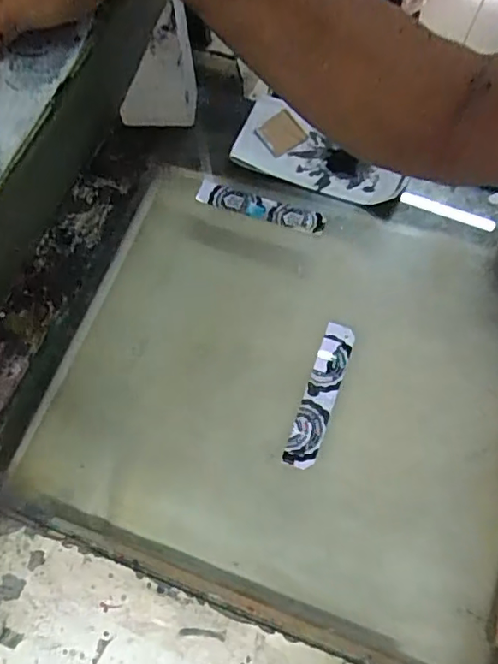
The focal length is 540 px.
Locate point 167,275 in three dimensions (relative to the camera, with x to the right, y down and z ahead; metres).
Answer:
(-0.096, -0.065, 0.646)

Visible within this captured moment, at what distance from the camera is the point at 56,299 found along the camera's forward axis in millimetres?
613

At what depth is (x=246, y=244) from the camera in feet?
2.176

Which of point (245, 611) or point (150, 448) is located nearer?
point (245, 611)

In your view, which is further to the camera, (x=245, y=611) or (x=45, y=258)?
(x=45, y=258)

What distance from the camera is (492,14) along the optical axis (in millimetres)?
1982

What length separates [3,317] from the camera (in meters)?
0.601

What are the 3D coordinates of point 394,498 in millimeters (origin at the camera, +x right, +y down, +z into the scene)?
(151, 173, 557)

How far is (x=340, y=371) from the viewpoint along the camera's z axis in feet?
1.864

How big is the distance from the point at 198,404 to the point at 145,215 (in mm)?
243

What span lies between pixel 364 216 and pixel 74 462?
1.391ft

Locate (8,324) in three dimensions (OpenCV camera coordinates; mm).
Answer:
(-263, -7, 599)

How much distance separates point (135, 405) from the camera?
23.03 inches

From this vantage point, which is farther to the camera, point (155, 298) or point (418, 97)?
point (155, 298)

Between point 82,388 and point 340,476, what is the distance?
28.9 cm

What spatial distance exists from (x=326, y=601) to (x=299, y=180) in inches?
18.36

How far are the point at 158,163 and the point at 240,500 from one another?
0.427m

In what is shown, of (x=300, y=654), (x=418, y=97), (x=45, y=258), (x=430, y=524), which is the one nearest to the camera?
(x=418, y=97)

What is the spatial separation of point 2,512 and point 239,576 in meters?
0.238

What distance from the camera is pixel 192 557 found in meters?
0.529

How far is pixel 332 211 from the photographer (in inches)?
25.42

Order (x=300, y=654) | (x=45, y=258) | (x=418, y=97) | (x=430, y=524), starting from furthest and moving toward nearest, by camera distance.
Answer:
(x=45, y=258) → (x=430, y=524) → (x=300, y=654) → (x=418, y=97)

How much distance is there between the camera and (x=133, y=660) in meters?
0.473
